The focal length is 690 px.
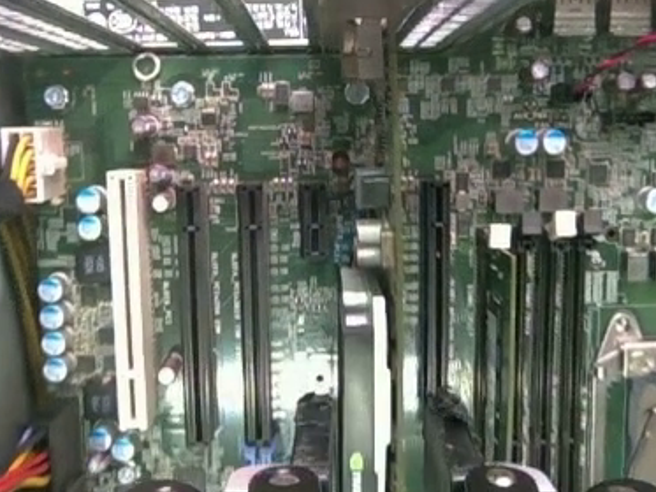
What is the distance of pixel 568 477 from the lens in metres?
0.250

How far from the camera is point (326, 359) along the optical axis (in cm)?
24.3

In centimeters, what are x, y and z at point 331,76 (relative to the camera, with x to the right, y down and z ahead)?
(0.1, -5.7, 22.9)

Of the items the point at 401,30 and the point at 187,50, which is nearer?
the point at 401,30

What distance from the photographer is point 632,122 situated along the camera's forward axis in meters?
0.224

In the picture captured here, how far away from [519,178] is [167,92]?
0.122 m

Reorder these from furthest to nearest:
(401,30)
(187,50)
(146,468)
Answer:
(146,468) → (187,50) → (401,30)

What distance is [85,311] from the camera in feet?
0.783

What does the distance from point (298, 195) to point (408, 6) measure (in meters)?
0.097

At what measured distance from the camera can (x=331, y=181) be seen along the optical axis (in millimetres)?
234

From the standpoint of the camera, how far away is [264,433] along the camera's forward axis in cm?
24.5

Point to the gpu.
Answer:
[370, 427]

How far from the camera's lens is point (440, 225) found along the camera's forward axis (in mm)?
231

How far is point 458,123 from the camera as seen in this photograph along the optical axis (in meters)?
0.232

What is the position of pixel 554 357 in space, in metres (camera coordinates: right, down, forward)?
(0.080, 0.039, 0.243)

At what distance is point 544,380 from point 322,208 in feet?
0.325

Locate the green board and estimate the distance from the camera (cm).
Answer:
(488, 181), 23.4 cm

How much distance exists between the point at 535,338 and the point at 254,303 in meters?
0.098

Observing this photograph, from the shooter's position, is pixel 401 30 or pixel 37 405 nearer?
pixel 401 30
